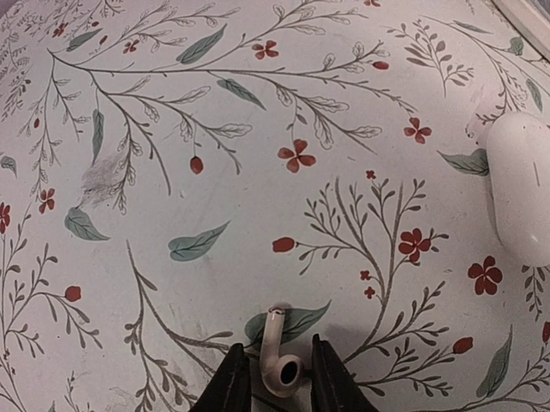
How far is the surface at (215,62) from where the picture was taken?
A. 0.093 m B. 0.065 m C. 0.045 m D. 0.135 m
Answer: D
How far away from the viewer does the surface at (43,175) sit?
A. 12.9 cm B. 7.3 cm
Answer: A
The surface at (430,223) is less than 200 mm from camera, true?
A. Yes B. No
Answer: A
